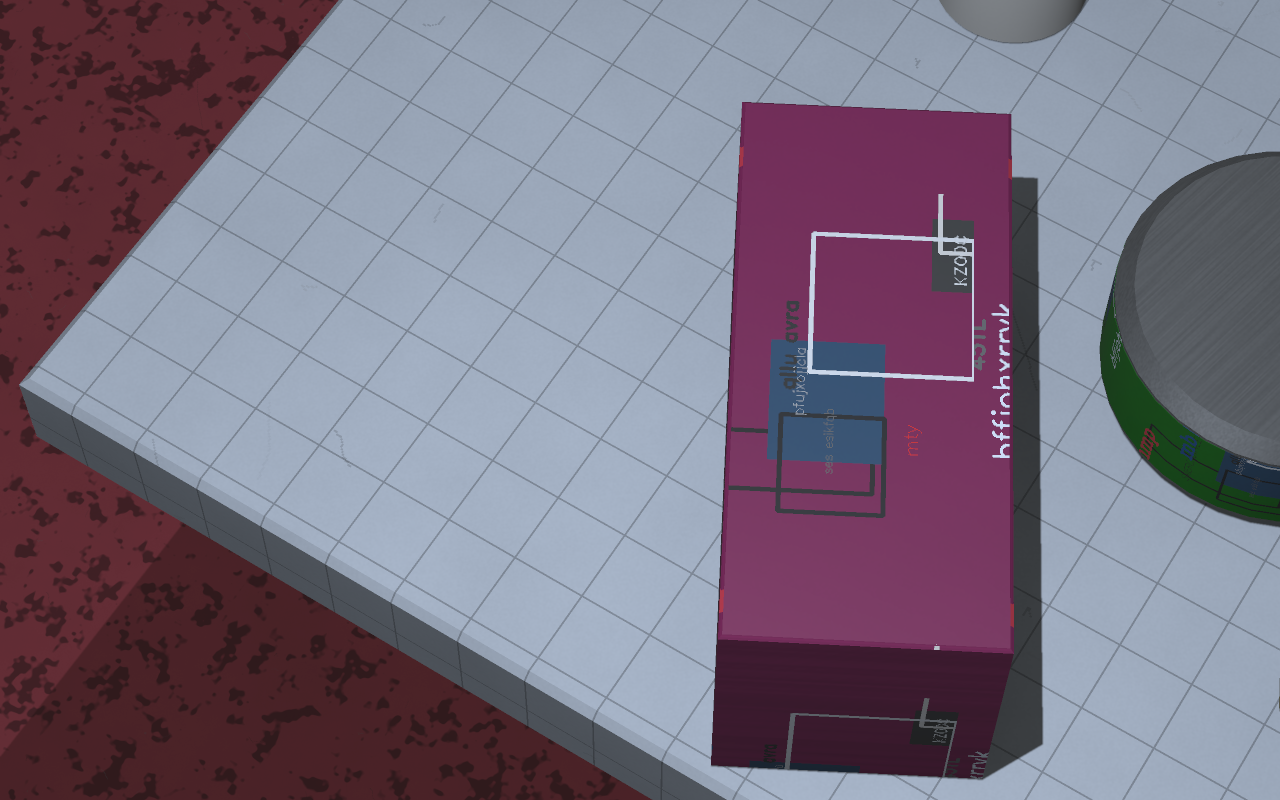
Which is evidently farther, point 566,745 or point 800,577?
point 566,745

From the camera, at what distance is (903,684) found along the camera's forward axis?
2.173 ft

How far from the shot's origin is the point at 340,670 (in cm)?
171.6

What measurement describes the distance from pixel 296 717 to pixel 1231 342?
1.049 metres

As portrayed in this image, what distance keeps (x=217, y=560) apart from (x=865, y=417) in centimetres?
111.5

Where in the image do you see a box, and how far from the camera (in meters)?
(867, 443), 0.669 meters

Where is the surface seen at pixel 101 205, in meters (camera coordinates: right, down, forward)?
(-0.315, -0.114, 1.859)

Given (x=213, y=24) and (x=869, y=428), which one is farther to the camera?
(x=213, y=24)

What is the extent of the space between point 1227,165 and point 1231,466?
75 millimetres

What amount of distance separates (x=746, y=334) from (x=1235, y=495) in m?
0.127

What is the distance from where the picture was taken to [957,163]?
70.3 centimetres

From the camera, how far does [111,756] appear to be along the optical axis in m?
1.691

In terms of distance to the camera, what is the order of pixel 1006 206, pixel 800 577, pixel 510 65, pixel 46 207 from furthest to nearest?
1. pixel 46 207
2. pixel 510 65
3. pixel 1006 206
4. pixel 800 577

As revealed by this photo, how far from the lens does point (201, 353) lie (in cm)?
75.8

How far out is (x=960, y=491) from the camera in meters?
0.663

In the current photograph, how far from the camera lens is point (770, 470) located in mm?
666

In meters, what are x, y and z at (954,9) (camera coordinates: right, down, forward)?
(0.079, -0.099, 0.801)

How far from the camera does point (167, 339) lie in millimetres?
760
